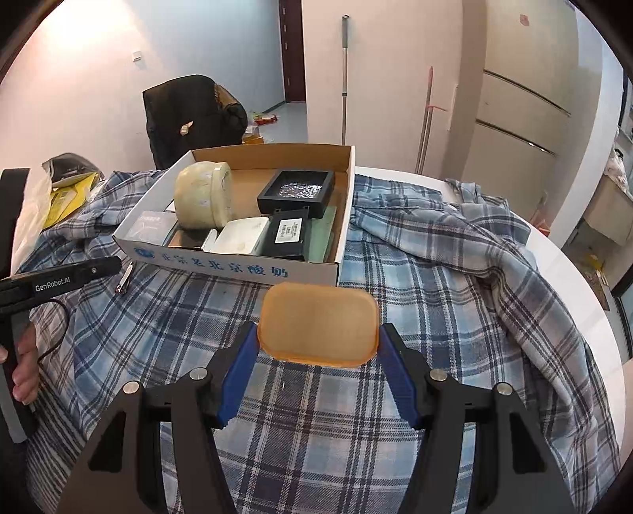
Q1. Can you tell if the plaid cloth seen at (454, 285) is more than 40 cm away from the camera?
A1. no

Q2. What distance separates the cardboard box seen at (237, 267) from the camera?
A2. I'd say 18.4 cm.

Q3. How much farther from the camera is point (214, 246) than the orange block seen at (318, 325)?
A3. Roughly 8.2 cm.

Q4. Tell me whether point (401, 318) is closer to the camera than point (254, 417).
A4. no

Q5. distance from camera to point (389, 177)?
A5. Point (389, 177) sits about 31.7 cm away.

